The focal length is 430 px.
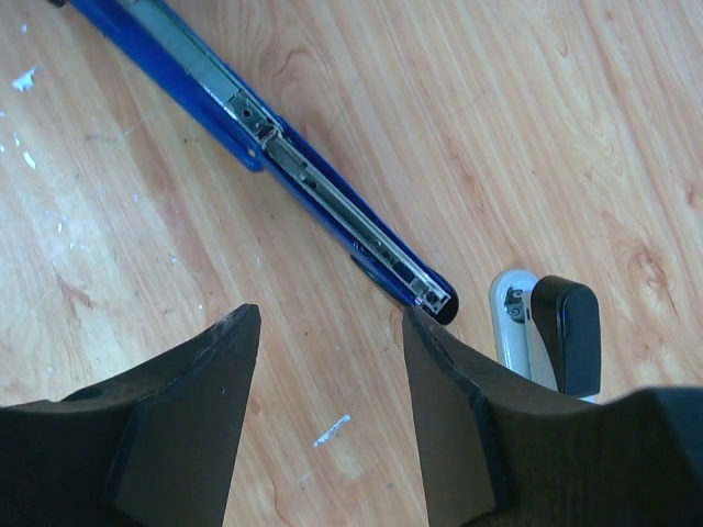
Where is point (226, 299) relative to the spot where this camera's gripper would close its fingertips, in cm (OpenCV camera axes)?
(-6.2, 0.2, 9.2)

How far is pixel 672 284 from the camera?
0.32 metres

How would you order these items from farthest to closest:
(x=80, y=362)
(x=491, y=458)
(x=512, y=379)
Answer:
(x=80, y=362) > (x=512, y=379) > (x=491, y=458)

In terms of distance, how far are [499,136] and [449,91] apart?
0.149 feet

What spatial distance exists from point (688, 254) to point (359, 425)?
281 mm

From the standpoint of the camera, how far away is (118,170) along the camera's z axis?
231 mm

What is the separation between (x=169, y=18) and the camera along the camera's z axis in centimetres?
21.6

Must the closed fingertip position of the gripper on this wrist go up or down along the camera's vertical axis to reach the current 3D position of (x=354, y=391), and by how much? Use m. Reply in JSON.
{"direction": "down", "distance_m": 0.059}

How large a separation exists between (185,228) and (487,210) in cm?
19.0

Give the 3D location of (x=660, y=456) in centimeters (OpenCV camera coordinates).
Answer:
(2.5, 1.6, 3.4)

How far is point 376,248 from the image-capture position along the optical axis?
237 mm

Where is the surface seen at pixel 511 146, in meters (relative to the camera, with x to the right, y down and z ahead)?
(0.111, -0.078, 0.291)

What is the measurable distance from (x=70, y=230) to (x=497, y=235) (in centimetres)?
25.3

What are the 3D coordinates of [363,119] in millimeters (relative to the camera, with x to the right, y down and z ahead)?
(9, -88, 267)

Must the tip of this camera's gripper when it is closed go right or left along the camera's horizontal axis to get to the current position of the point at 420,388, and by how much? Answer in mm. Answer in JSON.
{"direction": "right", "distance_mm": 26}

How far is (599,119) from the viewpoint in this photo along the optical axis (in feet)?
1.02

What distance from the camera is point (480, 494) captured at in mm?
68

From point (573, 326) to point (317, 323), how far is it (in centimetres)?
14.0

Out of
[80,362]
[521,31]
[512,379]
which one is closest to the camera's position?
[512,379]

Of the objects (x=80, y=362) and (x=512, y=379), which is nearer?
(x=512, y=379)

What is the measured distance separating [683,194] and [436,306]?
0.24 metres

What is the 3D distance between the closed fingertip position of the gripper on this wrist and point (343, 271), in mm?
110

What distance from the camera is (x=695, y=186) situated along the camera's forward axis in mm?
328

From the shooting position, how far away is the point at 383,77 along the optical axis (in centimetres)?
27.1

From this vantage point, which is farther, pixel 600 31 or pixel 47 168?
pixel 600 31

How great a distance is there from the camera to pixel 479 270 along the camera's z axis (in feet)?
0.92

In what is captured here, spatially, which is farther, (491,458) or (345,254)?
(345,254)
